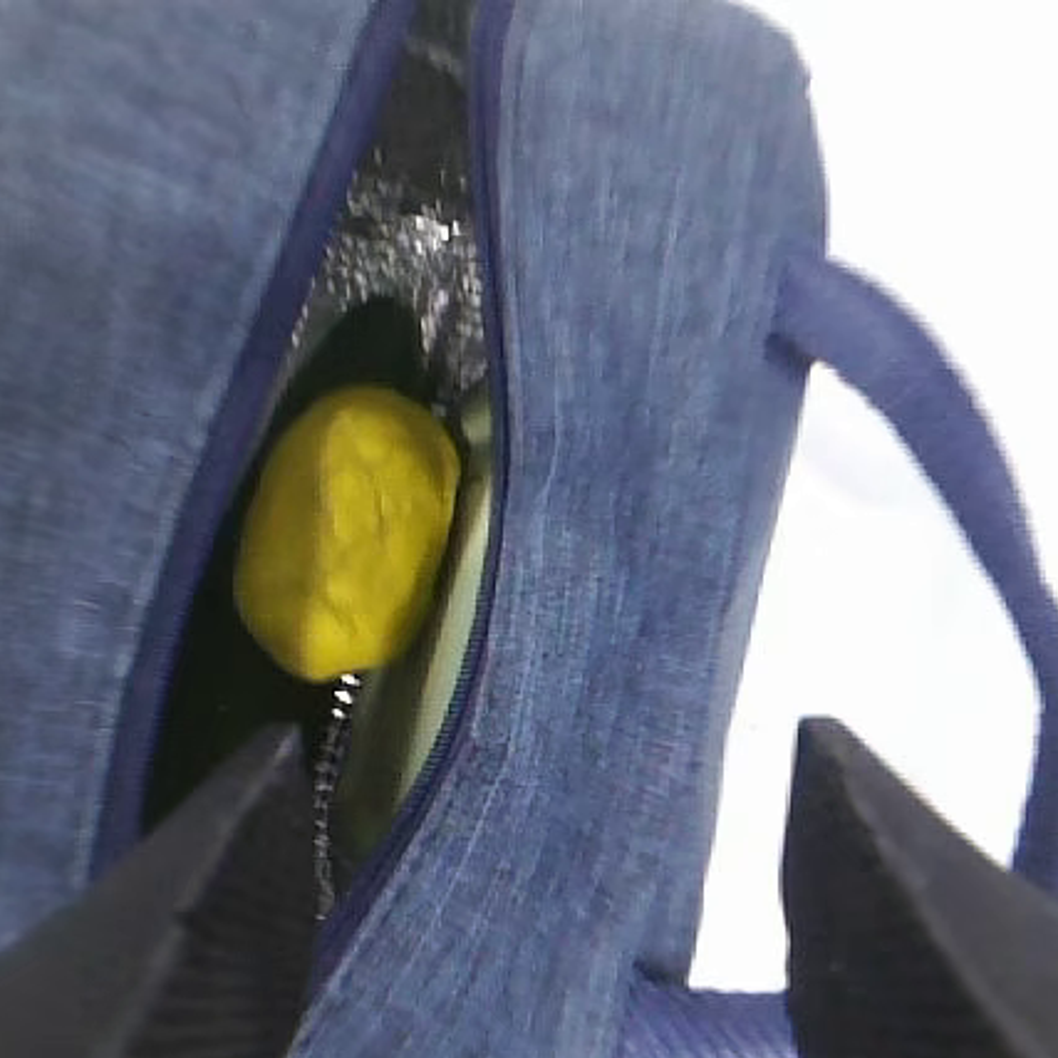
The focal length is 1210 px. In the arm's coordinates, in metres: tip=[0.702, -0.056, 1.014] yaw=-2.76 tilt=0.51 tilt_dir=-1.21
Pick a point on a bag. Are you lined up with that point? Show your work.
Bag: at (50, 965)
Spot straight below the gripper: (534, 762)
Error right in the picture ≈ -0.032 m
Error up in the picture ≈ -0.004 m
Picture right, in the arm's axes = (cos(yaw), sin(yaw)) = (cos(-2.76), sin(-2.76)) = (-0.928, -0.372)
Picture up, in the arm's axes = (-sin(yaw), cos(yaw)) = (0.372, -0.928)
Move = error right · picture right + error up · picture up = -0.032 · (-0.928, -0.372) + (-0.004) · (0.372, -0.928) = (0.028, 0.016) m
Target = tip + move = (0.702, -0.056) + (0.028, 0.016) = (0.730, -0.040) m
Distance to move = √(0.028² + 0.016²) = 0.032 m
Lined up (within 0.02 m)? 0.032 ≥ 0.02, so no
